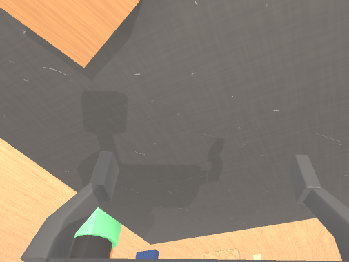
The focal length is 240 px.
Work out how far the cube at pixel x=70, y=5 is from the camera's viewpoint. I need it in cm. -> Roughly 13.5 centimeters.
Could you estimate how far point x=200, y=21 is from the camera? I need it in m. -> Approximately 0.190 meters.
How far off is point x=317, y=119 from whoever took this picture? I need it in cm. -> I'd say 25.0 centimeters.
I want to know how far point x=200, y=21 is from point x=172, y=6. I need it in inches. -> ~0.9 inches
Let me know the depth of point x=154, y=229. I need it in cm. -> The depth is 45.9 centimeters.
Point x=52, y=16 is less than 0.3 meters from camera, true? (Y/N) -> Y.
